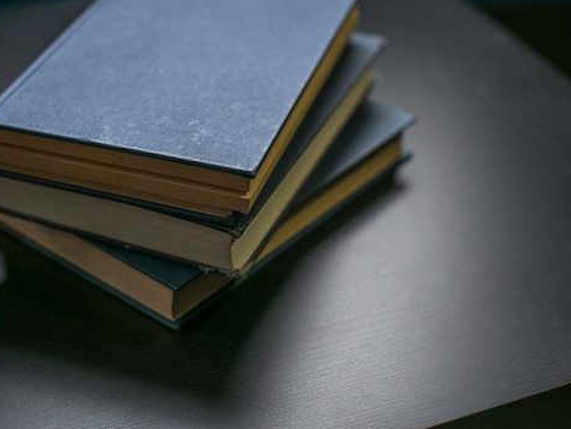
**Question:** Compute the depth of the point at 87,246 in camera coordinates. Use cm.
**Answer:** 75.5 centimeters

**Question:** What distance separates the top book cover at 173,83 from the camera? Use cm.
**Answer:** 76.8 centimeters

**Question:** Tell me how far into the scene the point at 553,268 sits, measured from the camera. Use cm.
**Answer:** 77.0 centimeters

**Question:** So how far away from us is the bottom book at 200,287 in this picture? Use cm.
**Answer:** 73.7 centimeters

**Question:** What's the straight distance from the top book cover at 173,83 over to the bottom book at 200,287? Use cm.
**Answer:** 11.3 centimeters

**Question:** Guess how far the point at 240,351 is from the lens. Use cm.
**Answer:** 72.1 centimeters

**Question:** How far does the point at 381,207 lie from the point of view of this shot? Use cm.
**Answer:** 82.1 centimeters

